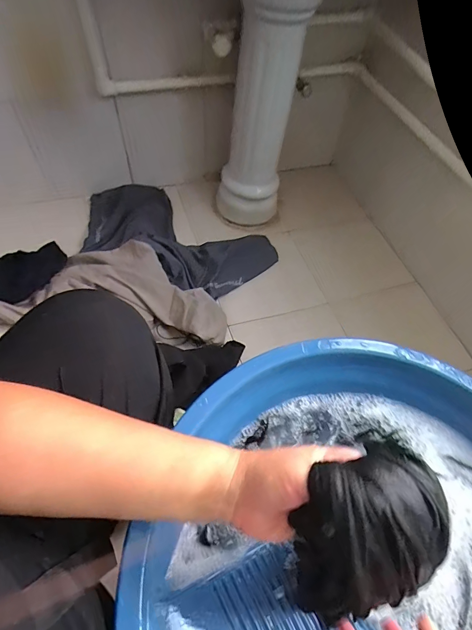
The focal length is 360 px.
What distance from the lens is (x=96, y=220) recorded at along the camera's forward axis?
1.139 m

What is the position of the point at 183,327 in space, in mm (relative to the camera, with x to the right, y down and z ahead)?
(-123, 31, 858)

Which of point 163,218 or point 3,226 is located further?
point 3,226

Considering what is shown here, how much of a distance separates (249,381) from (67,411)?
21.0cm

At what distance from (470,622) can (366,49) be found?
1.334 m

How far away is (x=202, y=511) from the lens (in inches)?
10.43

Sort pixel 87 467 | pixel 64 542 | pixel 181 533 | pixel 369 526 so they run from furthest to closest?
pixel 181 533 → pixel 64 542 → pixel 87 467 → pixel 369 526

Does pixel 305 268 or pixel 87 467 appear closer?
pixel 87 467

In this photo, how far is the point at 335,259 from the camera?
1.143 meters

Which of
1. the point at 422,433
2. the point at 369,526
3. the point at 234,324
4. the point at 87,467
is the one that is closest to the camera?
the point at 369,526

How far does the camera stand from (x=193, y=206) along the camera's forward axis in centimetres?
118.7

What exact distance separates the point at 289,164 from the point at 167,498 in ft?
4.426

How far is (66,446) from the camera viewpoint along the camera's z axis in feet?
0.819

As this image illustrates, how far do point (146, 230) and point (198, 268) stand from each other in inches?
8.63

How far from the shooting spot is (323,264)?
1.131m

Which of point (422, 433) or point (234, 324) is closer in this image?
point (422, 433)

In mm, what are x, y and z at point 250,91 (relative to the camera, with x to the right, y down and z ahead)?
(37, -539, 905)

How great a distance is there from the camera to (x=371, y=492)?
8.91 inches

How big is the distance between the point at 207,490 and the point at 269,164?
991 mm

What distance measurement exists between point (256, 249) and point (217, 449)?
2.897 feet

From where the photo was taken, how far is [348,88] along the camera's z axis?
1147mm

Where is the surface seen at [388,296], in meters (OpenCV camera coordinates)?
(0.455, -0.055, 1.076)

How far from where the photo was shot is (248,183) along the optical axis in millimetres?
1108
